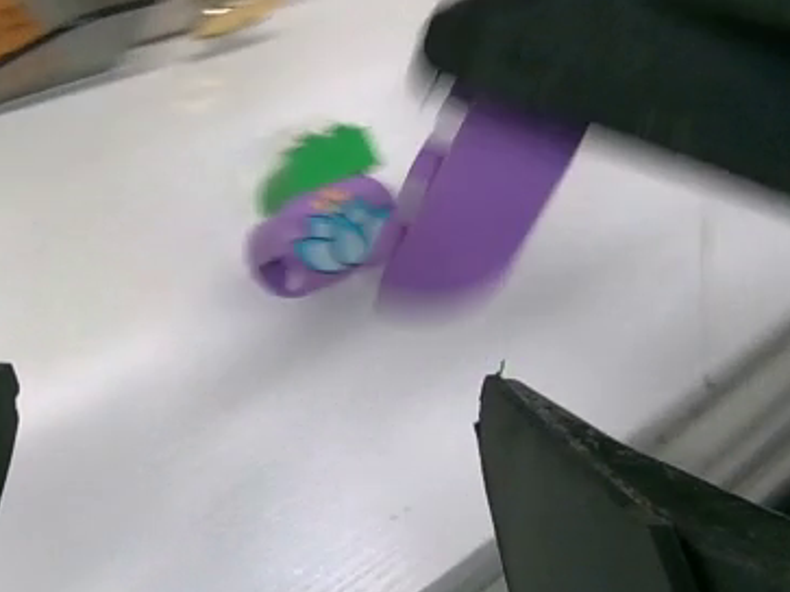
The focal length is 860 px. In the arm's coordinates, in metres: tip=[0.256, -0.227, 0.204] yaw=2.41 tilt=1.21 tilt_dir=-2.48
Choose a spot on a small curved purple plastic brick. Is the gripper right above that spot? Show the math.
Small curved purple plastic brick: at (273, 244)
Spot straight below the gripper: (43, 473)
Offset right in the picture ≈ 0.082 m
Offset up in the picture ≈ 0.095 m
Picture right, in the arm's axes = (cos(yaw), sin(yaw)) = (cos(2.41), sin(2.41)) = (-0.744, 0.668)
Picture up, in the arm's axes = (-sin(yaw), cos(yaw)) = (-0.668, -0.744)
Move = offset right × picture right + offset up × picture up = 0.082 × (-0.744, 0.668) + 0.095 × (-0.668, -0.744) = (-0.124, -0.016) m
Goal = tip + move = (0.256, -0.227) + (-0.124, -0.016) = (0.132, -0.243) m
Distance to move = √((-0.124)² + (-0.016)²) = 0.125 m
Lined up (within 0.02 m)? 0.125 ≥ 0.02, so no
